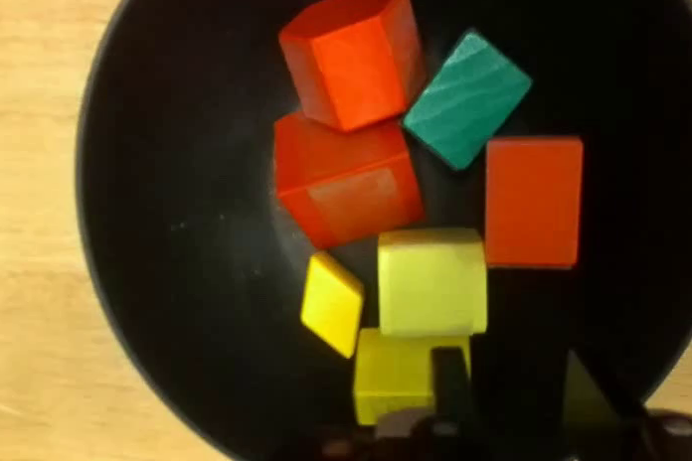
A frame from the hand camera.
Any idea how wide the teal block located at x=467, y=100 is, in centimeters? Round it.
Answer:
About 3cm
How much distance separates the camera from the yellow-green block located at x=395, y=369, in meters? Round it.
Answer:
About 0.21m
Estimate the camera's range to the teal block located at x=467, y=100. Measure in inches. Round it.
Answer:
About 8in
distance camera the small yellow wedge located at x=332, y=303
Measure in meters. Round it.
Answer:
About 0.23m
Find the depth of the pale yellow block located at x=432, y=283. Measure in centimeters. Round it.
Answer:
About 21cm
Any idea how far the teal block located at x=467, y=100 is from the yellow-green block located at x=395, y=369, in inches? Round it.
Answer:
About 3in
